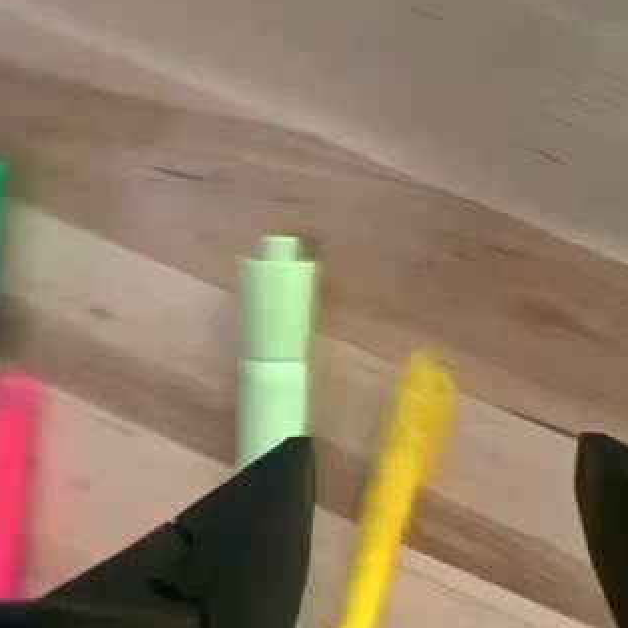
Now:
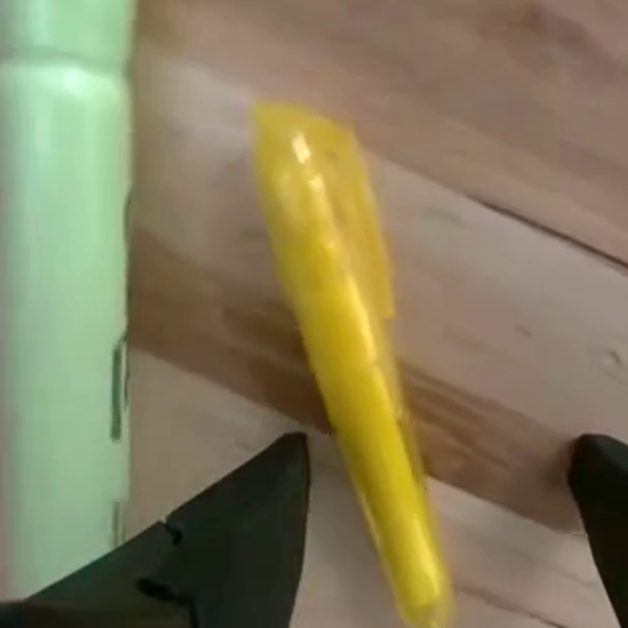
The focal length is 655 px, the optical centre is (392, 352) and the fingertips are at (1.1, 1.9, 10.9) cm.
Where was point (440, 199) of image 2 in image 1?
[488, 413]
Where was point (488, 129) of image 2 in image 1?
[515, 372]
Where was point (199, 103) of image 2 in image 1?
[346, 362]
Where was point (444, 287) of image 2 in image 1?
[493, 464]
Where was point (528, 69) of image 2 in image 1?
[537, 338]
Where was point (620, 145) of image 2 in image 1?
[599, 379]
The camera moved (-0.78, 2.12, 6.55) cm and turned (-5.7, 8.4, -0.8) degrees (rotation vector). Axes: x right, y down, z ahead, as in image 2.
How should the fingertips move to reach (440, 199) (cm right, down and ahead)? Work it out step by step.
In image 1: (488, 413)
Lens distortion: small
With the camera's turn undone = (488, 413) rotated by (5.7, -8.4, 0.8) degrees = (391, 348)
Disparity in y = 348 - 199 = 149 px
Pixels from centre = 348 - 352 = -4 px
Depth = (focal length * move down - pixels from centre * move ahead) / disparity = (655 * 2.12 - (-4) * 6.55) / 149 = (1388.6 - (-26.2)) / 149 = 1414.8 / 149 = 9.5 cm
Right of the camera = (x - centre x) * depth / focal length = (440 - 392) * 9.5 / 655 = 0.7 cm
Down from the camera = (y - centre y) * depth / focal length = (199 - 352) * 9.5 / 655 = -2.2 cm
From the fingertips = (right, down, depth) - fingertips = (0.7, -2.2, 9.5) - (1.1, 1.9, 10.9) = (-0.4, -4.1, -1.4) cm
Is that point where the fingertips would close? no
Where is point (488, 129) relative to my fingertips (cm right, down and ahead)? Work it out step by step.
In image 1: (515, 372)
Lens distortion: small
With the camera's turn undone = (515, 372) rotated by (5.7, -8.4, 0.8) degrees = (418, 308)
Disparity in y = 308 - 129 = 179 px
Pixels from centre = 308 - 352 = -44 px
Depth = (focal length * move down - pixels from centre * move ahead) / disparity = (655 * 2.12 - (-44) * 6.55) / 179 = (1388.6 - (-288.2)) / 179 = 1676.8 / 179 = 9.4 cm
Right of the camera = (x - centre x) * depth / focal length = (488 - 392) * 9.4 / 655 = 1.4 cm
Down from the camera = (y - centre y) * depth / focal length = (129 - 352) * 9.4 / 655 = -3.2 cm
From the fingertips = (right, down, depth) - fingertips = (1.4, -3.2, 9.4) - (1.1, 1.9, 10.9) = (0.3, -5.1, -1.5) cm
Is that point where the fingertips would close? no
